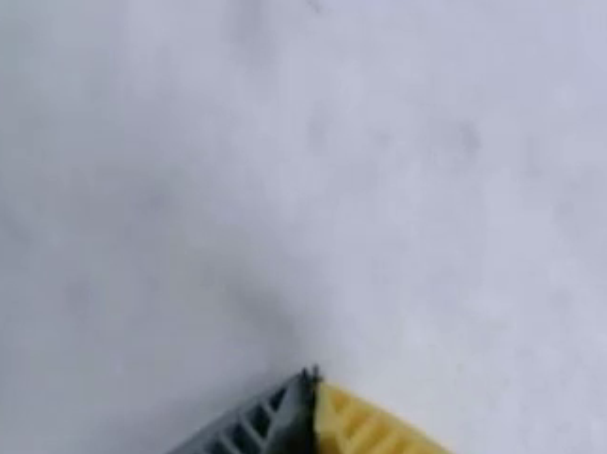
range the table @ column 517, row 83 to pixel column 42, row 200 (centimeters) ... 7
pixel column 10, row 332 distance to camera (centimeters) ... 13
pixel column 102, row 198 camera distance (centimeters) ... 12
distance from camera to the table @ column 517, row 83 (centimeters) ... 11
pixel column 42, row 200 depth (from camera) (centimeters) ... 12
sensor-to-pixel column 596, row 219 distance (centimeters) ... 12
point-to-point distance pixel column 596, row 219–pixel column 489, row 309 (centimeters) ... 2
